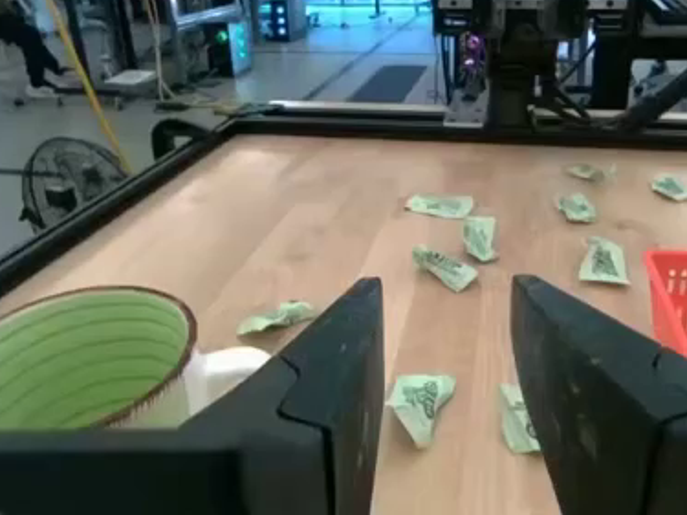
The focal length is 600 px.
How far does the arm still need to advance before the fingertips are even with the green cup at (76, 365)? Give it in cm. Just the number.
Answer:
10.4
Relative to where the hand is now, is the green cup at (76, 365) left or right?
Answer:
left
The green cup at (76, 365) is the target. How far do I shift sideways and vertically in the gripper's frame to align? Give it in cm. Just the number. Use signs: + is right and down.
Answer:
(-13.7, 9.3)
